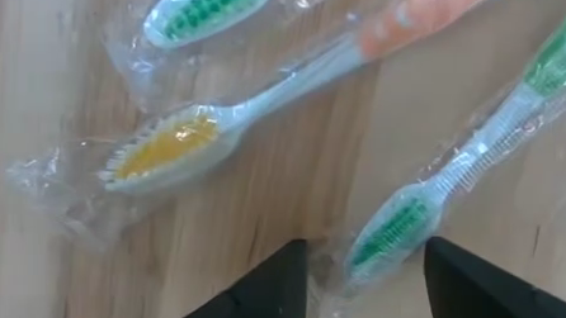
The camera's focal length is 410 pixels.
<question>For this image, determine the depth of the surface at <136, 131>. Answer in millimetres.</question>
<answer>The camera is 111 millimetres from the surface at <136, 131>.</answer>
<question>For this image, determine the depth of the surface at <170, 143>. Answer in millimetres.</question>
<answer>The camera is 111 millimetres from the surface at <170, 143>.</answer>
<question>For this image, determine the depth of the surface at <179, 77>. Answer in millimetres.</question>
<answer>The camera is 108 millimetres from the surface at <179, 77>.</answer>
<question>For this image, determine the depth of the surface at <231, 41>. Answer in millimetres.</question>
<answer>The camera is 106 millimetres from the surface at <231, 41>.</answer>
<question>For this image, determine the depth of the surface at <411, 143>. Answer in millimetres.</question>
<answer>The camera is 106 millimetres from the surface at <411, 143>.</answer>
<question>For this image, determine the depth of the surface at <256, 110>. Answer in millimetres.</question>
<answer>The camera is 107 millimetres from the surface at <256, 110>.</answer>
